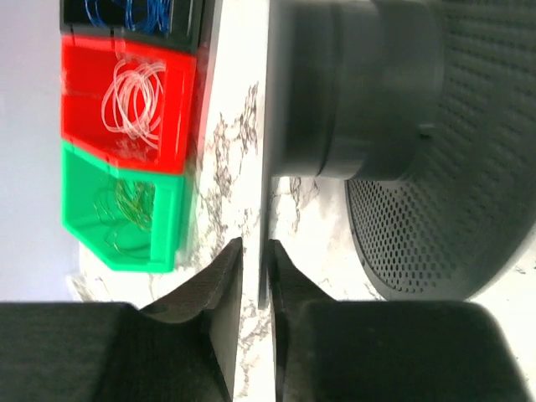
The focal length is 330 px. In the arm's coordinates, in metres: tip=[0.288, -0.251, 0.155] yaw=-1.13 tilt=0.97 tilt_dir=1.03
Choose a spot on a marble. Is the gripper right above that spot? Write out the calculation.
Marble: at (310, 221)
Spot straight below the gripper: (373, 213)
Offset right in the picture ≈ -0.058 m
Offset up in the picture ≈ -0.013 m
Picture right, in the arm's axes = (cos(yaw), sin(yaw)) = (cos(-1.13), sin(-1.13)) = (0.427, -0.904)
Picture up, in the arm's axes = (-sin(yaw), cos(yaw)) = (0.904, 0.427)
Move = offset right · picture right + offset up · picture up = -0.058 · (0.427, -0.904) + (-0.013) · (0.904, 0.427) = (-0.037, 0.047) m
Goal = tip + move = (0.288, -0.251) + (-0.037, 0.047) = (0.251, -0.204) m
Length of the move = √((-0.037)² + 0.047²) = 0.060 m
Lined up (within 0.02 m)? 0.060 ≥ 0.02, so no
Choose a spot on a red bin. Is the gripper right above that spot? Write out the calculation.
Red bin: at (90, 59)
Spot straight below the gripper: (373, 213)
Offset right in the picture ≈ -0.333 m
Offset up in the picture ≈ 0.166 m
Picture right, in the arm's axes = (cos(yaw), sin(yaw)) = (cos(-1.13), sin(-1.13)) = (0.427, -0.904)
Picture up, in the arm's axes = (-sin(yaw), cos(yaw)) = (0.904, 0.427)
Move = offset right · picture right + offset up · picture up = -0.333 · (0.427, -0.904) + 0.166 · (0.904, 0.427) = (0.008, 0.372) m
Goal = tip + move = (0.288, -0.251) + (0.008, 0.372) = (0.296, 0.121) m
Length of the move = √(0.008² + 0.372²) = 0.372 m
Lined up (within 0.02 m)? 0.372 ≥ 0.02, so no
